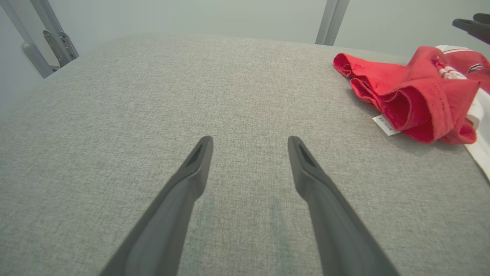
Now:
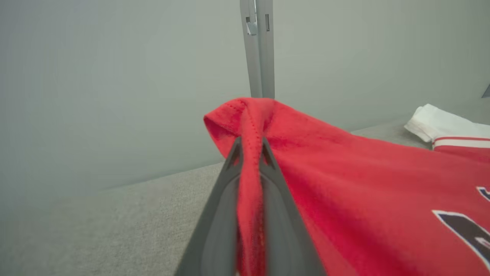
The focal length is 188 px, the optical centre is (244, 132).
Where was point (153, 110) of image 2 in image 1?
[243, 12]
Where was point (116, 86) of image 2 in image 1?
out of view
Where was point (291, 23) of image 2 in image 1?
out of view
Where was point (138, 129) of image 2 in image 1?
[227, 26]
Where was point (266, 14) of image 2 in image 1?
out of view
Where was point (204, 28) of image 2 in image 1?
out of view
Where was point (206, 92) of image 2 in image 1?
[288, 9]
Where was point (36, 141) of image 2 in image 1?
[153, 13]
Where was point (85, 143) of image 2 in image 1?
[186, 26]
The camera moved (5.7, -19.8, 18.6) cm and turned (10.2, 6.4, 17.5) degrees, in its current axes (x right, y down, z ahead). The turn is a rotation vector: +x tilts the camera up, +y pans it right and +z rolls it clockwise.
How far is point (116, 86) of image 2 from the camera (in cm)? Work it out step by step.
Same point in image 1: out of view, so can't triangulate
Depth ~ 42.8 cm
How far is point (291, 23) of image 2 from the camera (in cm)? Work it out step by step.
Same point in image 1: out of view, so can't triangulate
Depth ~ 43.5 cm
